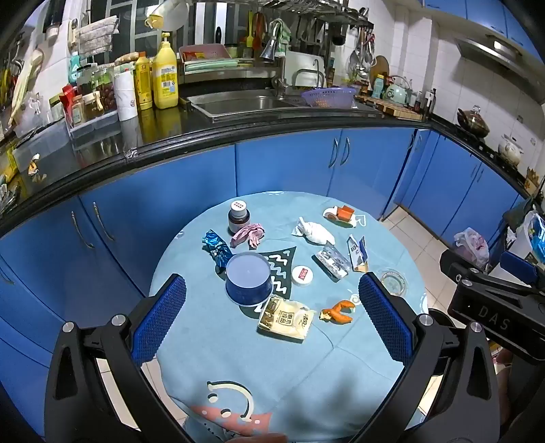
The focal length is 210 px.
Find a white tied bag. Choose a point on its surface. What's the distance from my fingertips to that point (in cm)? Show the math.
Where the fingertips would meet: pixel (271, 274), depth ≈ 13.1 cm
White tied bag: pixel (314, 231), depth ≈ 42.7 cm
Ahead = object depth - fingertip depth = 42.7 - 13.1 = 29.6 cm
Right of the fingertips ≈ 8.8 cm
Down from the fingertips ≈ -1.0 cm
Straight-line distance = √(ahead² + right² + down²) = √(29.6² + 8.8² + (-1.0)²) = 30.9 cm
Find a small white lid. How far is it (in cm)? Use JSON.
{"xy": [302, 275], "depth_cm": 36.3}
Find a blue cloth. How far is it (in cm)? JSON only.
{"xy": [273, 367], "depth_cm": 25.1}
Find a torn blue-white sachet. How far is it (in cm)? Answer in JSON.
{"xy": [357, 254], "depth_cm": 39.2}
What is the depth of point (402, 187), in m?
1.324
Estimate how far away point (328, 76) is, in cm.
96.8
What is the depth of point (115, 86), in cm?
43.9
